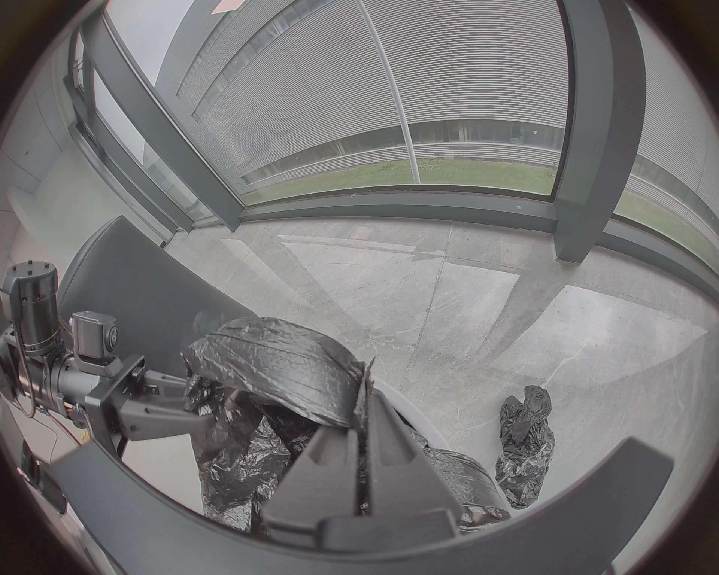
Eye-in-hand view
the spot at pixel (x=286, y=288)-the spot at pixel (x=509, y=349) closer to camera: The spot at pixel (x=509, y=349).
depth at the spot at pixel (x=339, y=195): 65.4 cm.
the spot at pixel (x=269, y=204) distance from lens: 88.9 cm.
